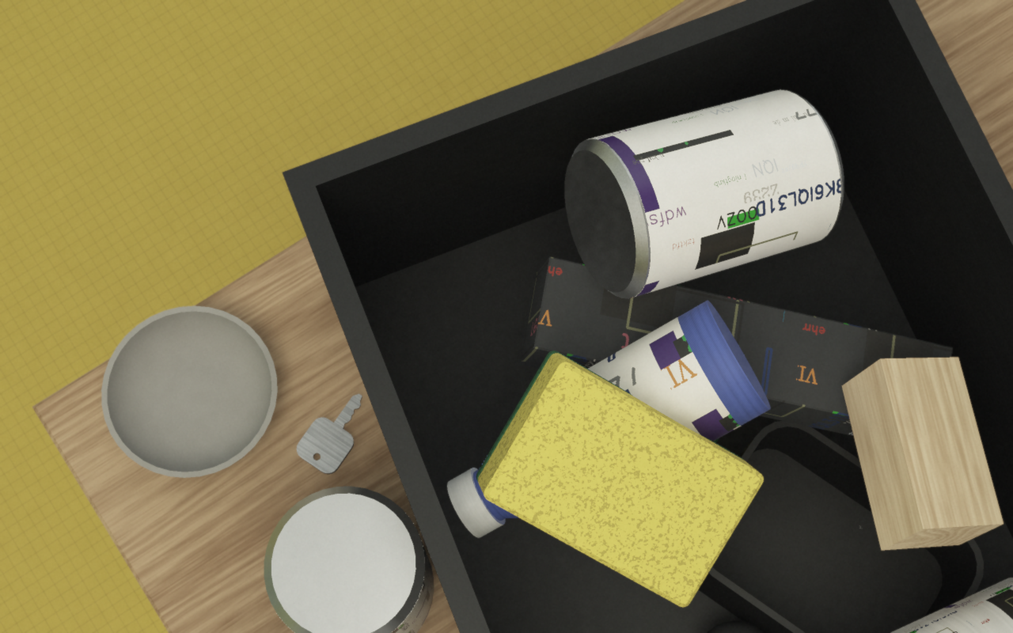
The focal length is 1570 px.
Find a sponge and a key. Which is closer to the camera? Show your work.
Sponge: at (617, 479), depth ≈ 66.2 cm
Key: at (329, 439), depth ≈ 83.9 cm
Depths: 66.2 < 83.9
Answer: sponge
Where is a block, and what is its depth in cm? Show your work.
Pixel: (920, 453)
Endpoints: (899, 359), (944, 545)
Apparent size = sqrt((944 - 899)^2 + (545 - 359)^2) = 191 px
True size ≈ 8.6 cm
Depth = focal length * true size / apparent size = 1570 * 8.6 / 191 = 70.7 cm
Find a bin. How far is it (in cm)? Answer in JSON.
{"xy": [826, 548], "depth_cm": 82.2}
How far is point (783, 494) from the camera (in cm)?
83.0
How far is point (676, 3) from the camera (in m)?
1.644
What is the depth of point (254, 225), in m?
1.578
